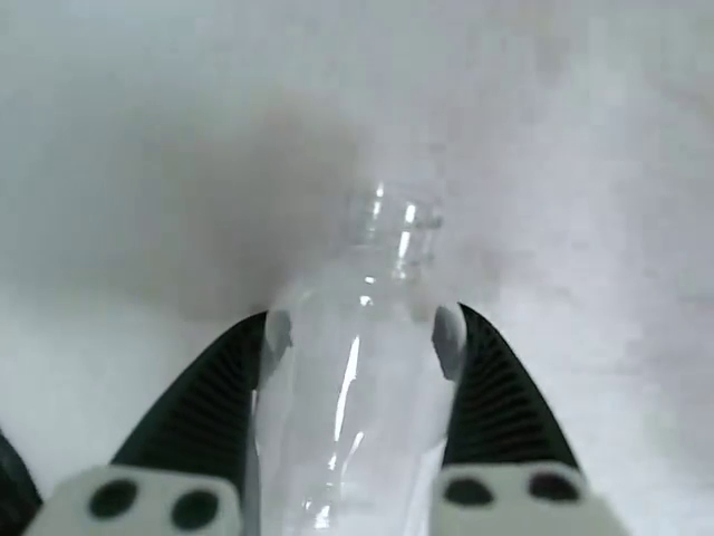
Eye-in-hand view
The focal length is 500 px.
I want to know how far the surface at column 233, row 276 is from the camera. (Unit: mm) 128 millimeters.
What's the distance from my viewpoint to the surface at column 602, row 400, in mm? 135 millimeters.
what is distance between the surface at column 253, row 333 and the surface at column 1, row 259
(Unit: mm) 66 millimeters.
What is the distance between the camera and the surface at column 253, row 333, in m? 0.121 meters.
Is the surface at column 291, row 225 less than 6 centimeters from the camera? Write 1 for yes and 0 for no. 0
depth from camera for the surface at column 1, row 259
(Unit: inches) 4.9 inches.
